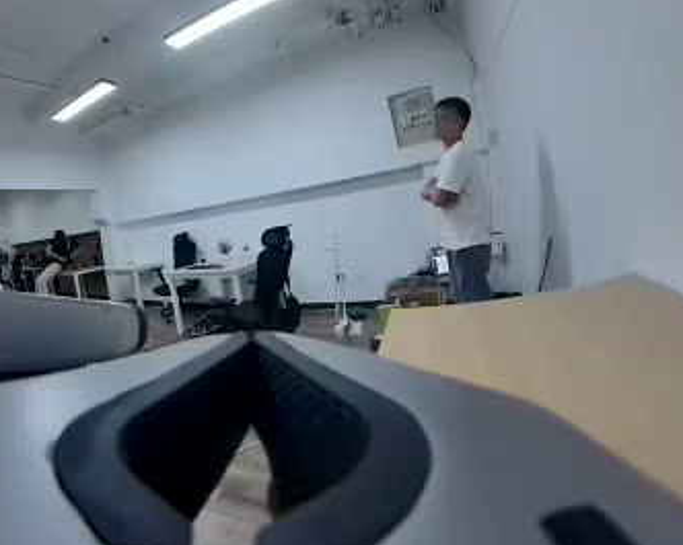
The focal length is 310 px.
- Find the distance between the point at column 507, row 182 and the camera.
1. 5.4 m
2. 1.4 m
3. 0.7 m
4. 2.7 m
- 4
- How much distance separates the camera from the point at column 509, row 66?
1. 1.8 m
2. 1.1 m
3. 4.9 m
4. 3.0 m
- 1
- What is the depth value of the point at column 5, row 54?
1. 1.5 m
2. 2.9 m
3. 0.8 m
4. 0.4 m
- 1
